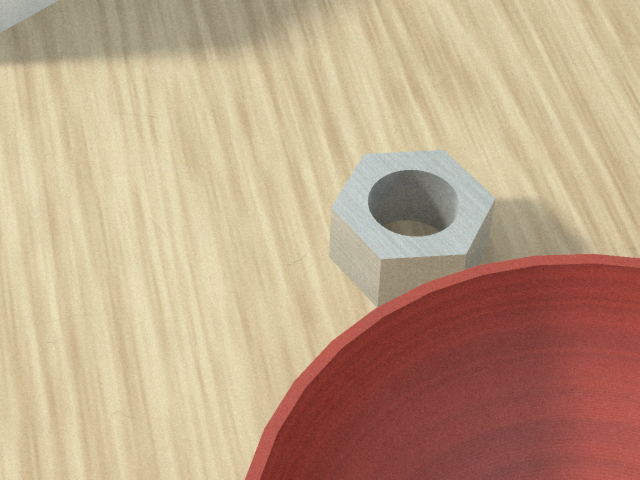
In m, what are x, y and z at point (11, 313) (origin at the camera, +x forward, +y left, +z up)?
(0.393, 0.082, -0.020)

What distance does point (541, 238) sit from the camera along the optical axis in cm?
41.5

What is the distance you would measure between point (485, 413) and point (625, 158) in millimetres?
117

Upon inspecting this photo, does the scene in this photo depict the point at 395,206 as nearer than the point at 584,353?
No

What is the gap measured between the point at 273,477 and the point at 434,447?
53 millimetres

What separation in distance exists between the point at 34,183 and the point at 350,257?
0.10m

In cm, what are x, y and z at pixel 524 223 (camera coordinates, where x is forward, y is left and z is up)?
(41.9, -5.8, 0.5)

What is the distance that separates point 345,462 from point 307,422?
0.057 ft

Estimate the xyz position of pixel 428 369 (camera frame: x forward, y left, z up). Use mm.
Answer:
(348, -26, -30)

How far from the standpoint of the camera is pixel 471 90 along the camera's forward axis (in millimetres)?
455

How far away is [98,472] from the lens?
36.1 cm

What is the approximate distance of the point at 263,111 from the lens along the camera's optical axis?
1.467 feet

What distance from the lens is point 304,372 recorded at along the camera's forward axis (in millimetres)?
323

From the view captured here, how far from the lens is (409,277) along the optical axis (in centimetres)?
38.8

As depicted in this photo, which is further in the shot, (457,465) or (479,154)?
(479,154)

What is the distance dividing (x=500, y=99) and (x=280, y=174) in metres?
0.07

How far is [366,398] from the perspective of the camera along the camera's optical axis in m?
0.34

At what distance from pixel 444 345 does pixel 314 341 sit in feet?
0.17

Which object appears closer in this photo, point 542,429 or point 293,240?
point 542,429

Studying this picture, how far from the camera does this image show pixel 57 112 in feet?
1.46

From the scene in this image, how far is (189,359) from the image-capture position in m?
0.38
